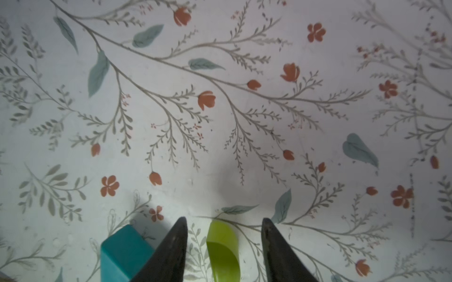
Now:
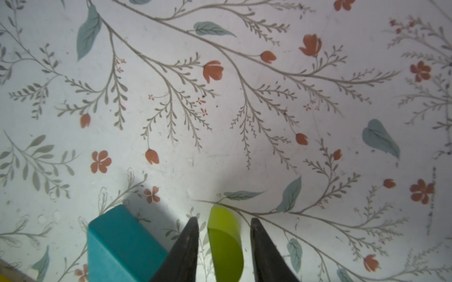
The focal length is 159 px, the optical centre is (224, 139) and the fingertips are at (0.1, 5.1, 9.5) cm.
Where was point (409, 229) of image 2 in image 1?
[394, 233]
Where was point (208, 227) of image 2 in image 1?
[207, 241]
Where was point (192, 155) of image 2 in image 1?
[191, 175]
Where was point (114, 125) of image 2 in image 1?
[121, 152]
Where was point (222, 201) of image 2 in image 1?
[220, 216]
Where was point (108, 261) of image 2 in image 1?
[118, 278]
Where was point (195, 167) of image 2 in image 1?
[194, 186]
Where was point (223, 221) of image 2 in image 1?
[221, 234]
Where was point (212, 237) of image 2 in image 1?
[211, 251]
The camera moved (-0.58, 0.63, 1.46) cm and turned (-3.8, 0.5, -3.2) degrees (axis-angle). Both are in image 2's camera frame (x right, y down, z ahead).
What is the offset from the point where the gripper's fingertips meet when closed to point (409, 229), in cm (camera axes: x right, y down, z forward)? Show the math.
Same point in image 1: (394, 233)
Lens distortion: small
With the camera's turn undone = (394, 233) rotated by (3.8, -0.5, 3.2) degrees = (380, 227)
Parallax in x = 380 - 409 = -29 px
Pixels from centre = 380 - 224 = 156 px
Depth = (focal length * move right - pixels from centre * move ahead) / parallax = (159 * (-0.58) - 156 * 1.46) / (-29) = (-92.22 - 227.76) / (-29) = -319.98 / (-29) = 11.0 cm
Right of the camera ~ 12.9 cm
Down from the camera ~ 5.9 cm
Offset = (right, down, depth) - fingertips = (12.9, 5.9, 11.0) - (0.1, 5.1, 9.5) = (12.8, 0.8, 1.5) cm
If I closed now, would that point be between the fingertips? no
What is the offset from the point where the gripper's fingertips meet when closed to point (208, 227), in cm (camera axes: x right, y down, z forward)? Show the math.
Same point in image 1: (207, 241)
Lens distortion: small
With the camera's turn undone = (207, 241) rotated by (3.8, -0.5, 3.2) degrees = (201, 226)
Parallax in x = 201 - 208 = -7 px, too small to triangulate
Depth ~ 8.9 cm
Right of the camera ~ -0.9 cm
Down from the camera ~ 4.7 cm
Offset = (right, down, depth) - fingertips = (-0.9, 4.7, 8.9) - (0.1, 5.1, 9.5) = (-1.0, -0.4, -0.6) cm
If I closed now, would that point be between the fingertips? yes
